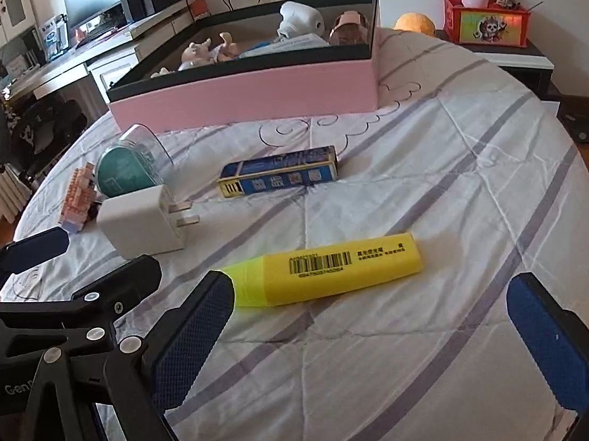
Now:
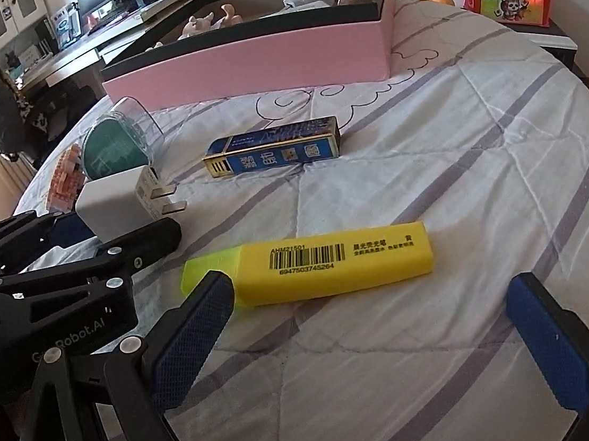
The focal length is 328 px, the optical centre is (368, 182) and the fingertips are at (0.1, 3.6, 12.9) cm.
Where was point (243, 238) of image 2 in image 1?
[259, 249]
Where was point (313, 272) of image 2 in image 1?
[326, 275]
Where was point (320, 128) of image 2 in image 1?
[322, 156]
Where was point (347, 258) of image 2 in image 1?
[353, 262]
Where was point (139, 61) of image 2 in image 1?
[144, 86]
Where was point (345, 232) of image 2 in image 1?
[348, 243]
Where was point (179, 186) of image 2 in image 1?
[194, 204]
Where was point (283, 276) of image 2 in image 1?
[301, 279]
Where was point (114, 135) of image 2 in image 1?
[129, 158]
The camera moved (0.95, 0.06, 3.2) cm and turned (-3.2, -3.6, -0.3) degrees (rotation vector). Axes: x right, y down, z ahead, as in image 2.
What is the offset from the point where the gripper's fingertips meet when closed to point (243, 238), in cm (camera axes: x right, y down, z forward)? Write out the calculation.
Same point in image 1: (259, 249)
Lens distortion: small
With the camera's turn undone = (259, 249) rotated by (3.2, 3.6, 0.3) degrees = (282, 229)
Shift in x = 282 - 243 = 39 px
Pixels from centre = 282 - 368 = -86 px
Depth = (focal length * move right - pixels from centre * move ahead) / shift = (328 * 0.95 - (-86) * 3.2) / 39 = (311.6 - (-275.2)) / 39 = 586.8 / 39 = 15.0 cm
Right of the camera ≈ -6.1 cm
Down from the camera ≈ 2.7 cm
Offset = (right, down, depth) - fingertips = (-6.1, 2.7, 15.0) - (0.1, 3.6, 12.9) = (-6.2, -0.9, 2.1) cm
Would the fingertips close on that exact spot? no
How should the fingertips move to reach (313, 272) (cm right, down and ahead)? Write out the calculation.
Same point in image 1: (326, 275)
Lens distortion: small
With the camera's turn undone = (326, 275) rotated by (3.2, 3.6, 0.3) degrees = (347, 255)
Shift in x = 347 - 313 = 34 px
Pixels from centre = 347 - 368 = -21 px
Depth = (focal length * move right - pixels from centre * move ahead) / shift = (328 * 0.95 - (-21) * 3.2) / 34 = (311.6 - (-67.2)) / 34 = 378.8 / 34 = 11.1 cm
Right of the camera ≈ -1.9 cm
Down from the camera ≈ 3.2 cm
Offset = (right, down, depth) - fingertips = (-1.9, 3.2, 11.1) - (0.1, 3.6, 12.9) = (-2.0, -0.4, -1.8) cm
Would the fingertips close on that exact spot? maybe
